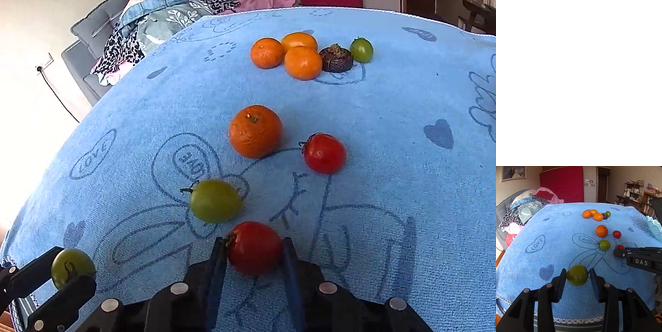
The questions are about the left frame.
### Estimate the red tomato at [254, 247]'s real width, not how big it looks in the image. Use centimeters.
3 centimeters

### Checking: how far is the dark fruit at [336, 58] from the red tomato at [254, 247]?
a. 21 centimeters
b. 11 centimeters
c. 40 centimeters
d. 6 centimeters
a

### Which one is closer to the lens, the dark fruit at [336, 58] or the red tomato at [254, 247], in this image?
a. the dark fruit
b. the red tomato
b

